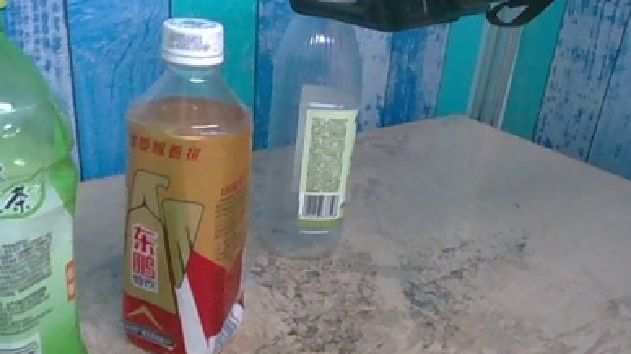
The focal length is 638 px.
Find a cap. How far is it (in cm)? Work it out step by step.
Location: (192, 38)
Opposite edges: (161, 43), (223, 43)
Size in the image = 223 - 161 = 62 px
True size ≈ 2.9 cm
Depth = focal length · true size / size in the image = 638 · 2.9 / 62 = 29.8 cm
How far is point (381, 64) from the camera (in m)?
0.754
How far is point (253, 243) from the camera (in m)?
0.501
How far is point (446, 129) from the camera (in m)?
0.787
